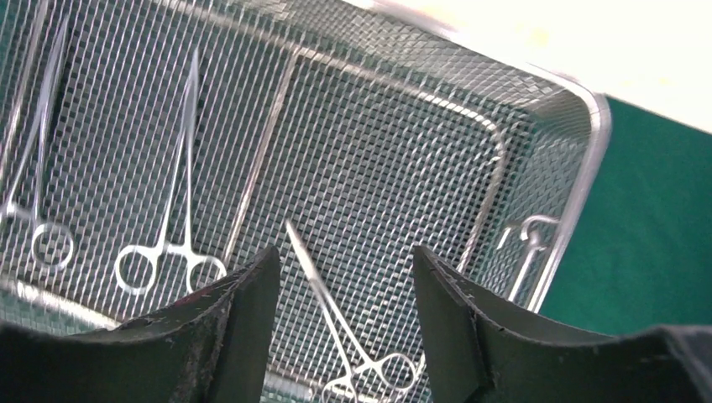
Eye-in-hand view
Prompt: If the end effector travels 88 mm straight along where it's pointed, does it stop short of the scissors at pixel column 164, row 248? Return a boolean.
Response: False

Prompt: Distance of the instrument at pixel column 45, row 227 from the lens? Report lengths in mm. Number only.
Response: 236

Prompt: Fingertips to the green cloth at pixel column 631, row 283: how far? Report lengths in mm. Number only.
Response: 226

Prompt: Give me the side offset to the scissors at pixel column 164, row 248, measured from the fingertips. Report lengths in mm. Number only. Count left as positive.
Response: +123

